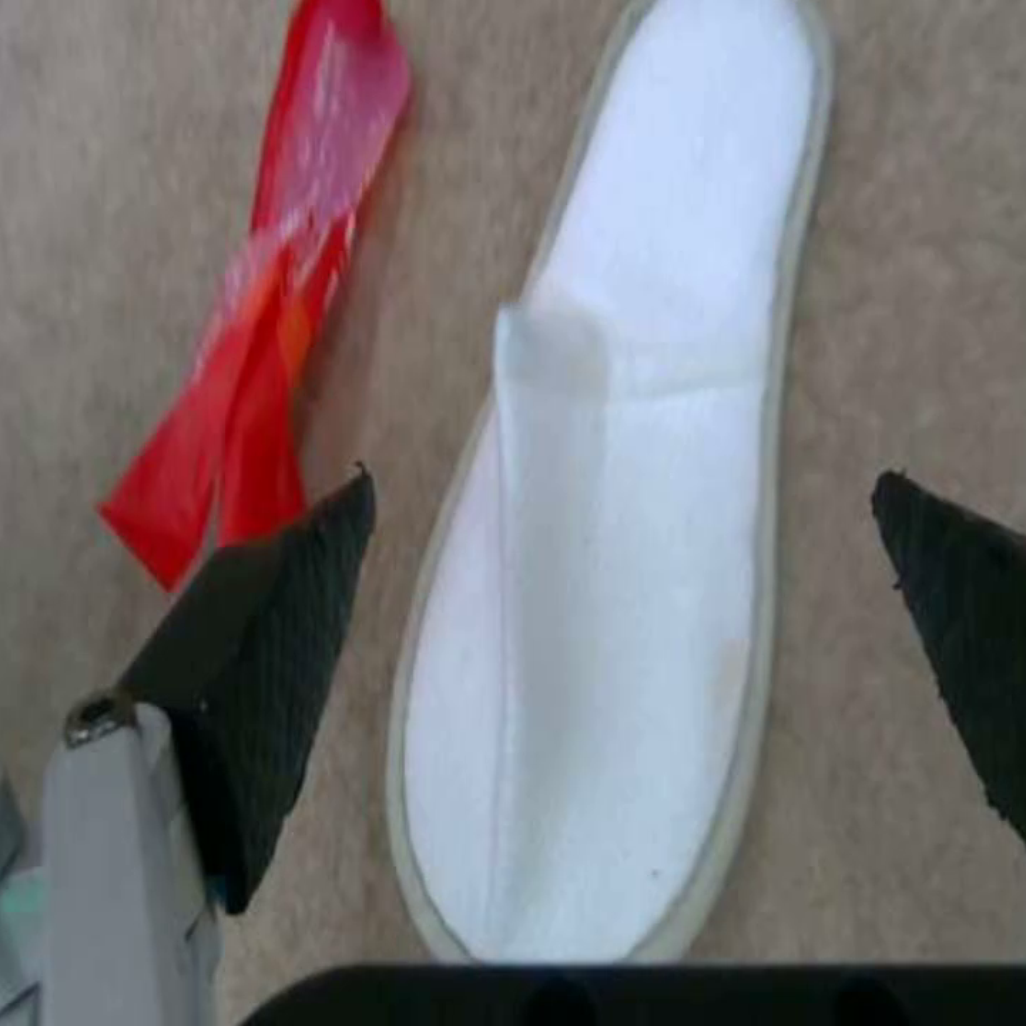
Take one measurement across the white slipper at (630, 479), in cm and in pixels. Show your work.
Real size ≈ 10.0 cm
Edges: (460, 462), (775, 494)
Size in the image = sqrt((775 - 460)^2 + (494 - 462)^2) = 317 px
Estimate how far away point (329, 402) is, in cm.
25.3
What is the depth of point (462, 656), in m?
0.205
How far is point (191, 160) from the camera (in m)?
0.300
